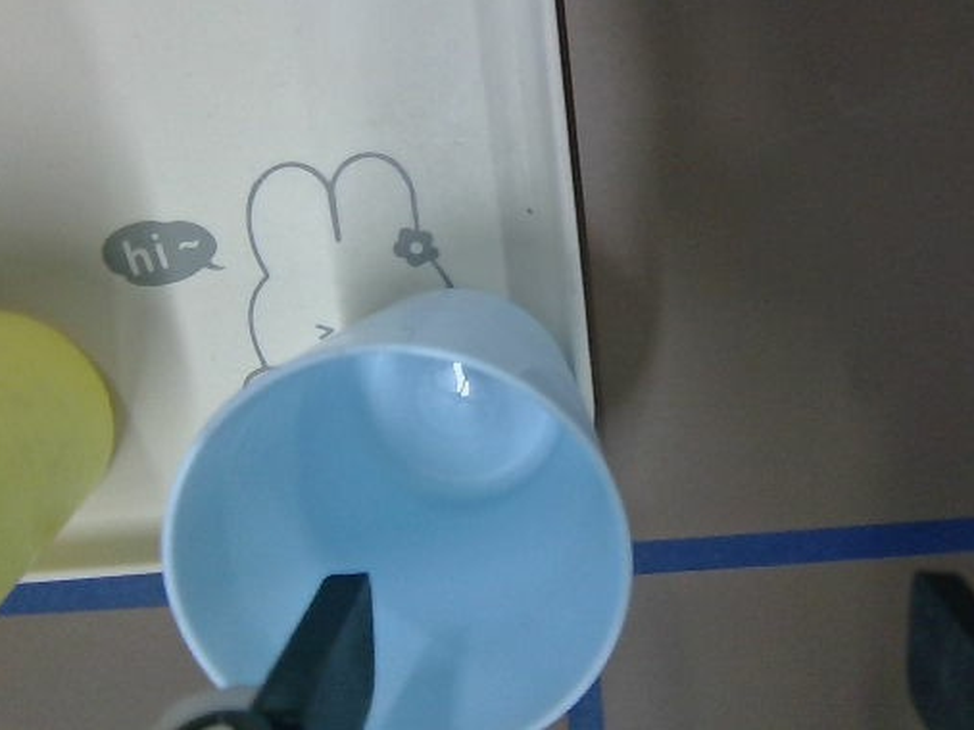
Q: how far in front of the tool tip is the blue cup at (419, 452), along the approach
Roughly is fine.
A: Close to 7 cm.
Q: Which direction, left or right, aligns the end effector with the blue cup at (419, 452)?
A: Going by the photo, left.
